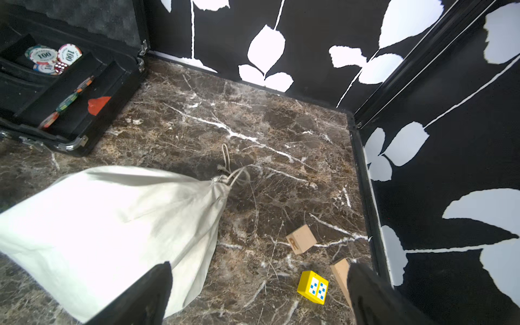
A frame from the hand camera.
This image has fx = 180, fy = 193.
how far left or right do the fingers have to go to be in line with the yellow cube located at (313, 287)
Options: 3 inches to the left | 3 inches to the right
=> 3 inches to the right
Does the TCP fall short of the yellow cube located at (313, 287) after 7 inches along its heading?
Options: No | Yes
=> No
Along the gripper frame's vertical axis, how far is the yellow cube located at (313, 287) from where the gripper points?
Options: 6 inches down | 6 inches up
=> 6 inches down
